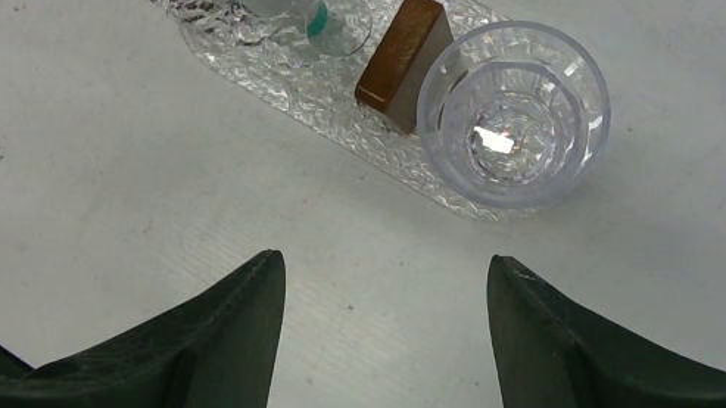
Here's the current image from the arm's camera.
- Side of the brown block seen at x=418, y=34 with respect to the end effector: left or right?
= right
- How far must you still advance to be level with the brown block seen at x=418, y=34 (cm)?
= 15.3
